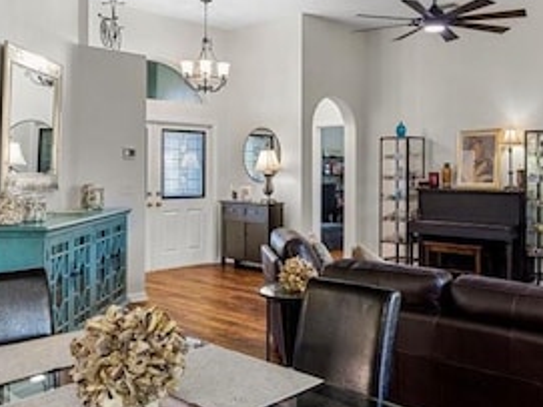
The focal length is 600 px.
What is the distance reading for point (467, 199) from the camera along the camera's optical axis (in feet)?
22.0

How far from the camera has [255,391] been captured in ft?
6.10

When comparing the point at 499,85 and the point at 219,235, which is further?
the point at 219,235

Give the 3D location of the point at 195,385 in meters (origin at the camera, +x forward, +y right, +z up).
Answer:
(1.91, -0.22, -0.55)

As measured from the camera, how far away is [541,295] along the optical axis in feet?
7.67

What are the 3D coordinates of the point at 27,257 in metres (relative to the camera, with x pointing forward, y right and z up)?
(3.94, -1.50, -0.33)

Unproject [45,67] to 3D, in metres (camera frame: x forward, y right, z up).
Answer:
(4.83, -1.74, 1.07)

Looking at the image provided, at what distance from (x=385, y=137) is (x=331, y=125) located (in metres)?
2.02

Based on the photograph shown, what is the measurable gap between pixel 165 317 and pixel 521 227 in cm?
544

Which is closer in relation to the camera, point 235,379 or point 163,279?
point 235,379

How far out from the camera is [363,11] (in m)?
7.13

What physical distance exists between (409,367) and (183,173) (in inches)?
233

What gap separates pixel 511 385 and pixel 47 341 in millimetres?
1799

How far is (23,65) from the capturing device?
14.6 feet

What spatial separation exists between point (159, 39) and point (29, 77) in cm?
329

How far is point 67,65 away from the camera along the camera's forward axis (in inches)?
215

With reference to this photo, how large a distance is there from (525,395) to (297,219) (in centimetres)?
543

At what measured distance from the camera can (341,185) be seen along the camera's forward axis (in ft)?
31.3

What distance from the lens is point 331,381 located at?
2086 mm

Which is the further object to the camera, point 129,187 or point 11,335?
point 129,187

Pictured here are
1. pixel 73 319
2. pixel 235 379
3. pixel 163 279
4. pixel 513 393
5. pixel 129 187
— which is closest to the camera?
pixel 235 379

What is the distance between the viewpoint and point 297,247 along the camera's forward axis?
4.58 metres

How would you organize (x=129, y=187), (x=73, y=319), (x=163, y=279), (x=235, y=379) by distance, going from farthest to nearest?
(x=163, y=279) → (x=129, y=187) → (x=73, y=319) → (x=235, y=379)
